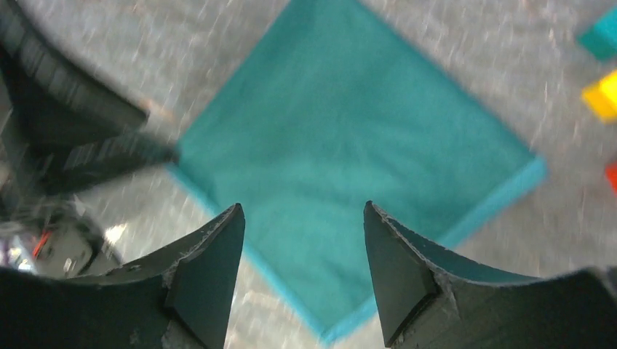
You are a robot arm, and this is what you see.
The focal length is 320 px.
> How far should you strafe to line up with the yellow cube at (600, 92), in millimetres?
It comes to 190 millimetres right.
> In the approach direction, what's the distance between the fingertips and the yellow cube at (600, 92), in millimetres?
Roughly 87 millimetres ahead of the tips.
